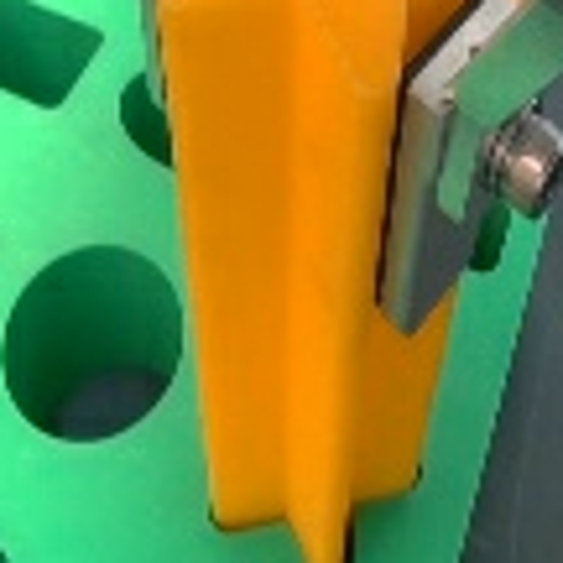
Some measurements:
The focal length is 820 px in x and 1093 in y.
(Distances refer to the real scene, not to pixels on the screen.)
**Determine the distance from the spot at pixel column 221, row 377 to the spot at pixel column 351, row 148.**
Approximately 6.7 cm

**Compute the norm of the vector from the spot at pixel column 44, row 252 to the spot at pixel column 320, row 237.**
Approximately 13.7 cm

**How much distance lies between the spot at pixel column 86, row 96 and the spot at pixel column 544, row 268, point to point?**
Approximately 17.7 cm

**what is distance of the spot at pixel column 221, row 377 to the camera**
Approximately 17.2 cm

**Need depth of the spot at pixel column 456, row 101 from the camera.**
Approximately 10.8 cm

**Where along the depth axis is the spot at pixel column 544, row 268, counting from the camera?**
Approximately 31.5 cm

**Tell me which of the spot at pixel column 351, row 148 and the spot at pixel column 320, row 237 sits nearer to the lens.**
The spot at pixel column 351, row 148

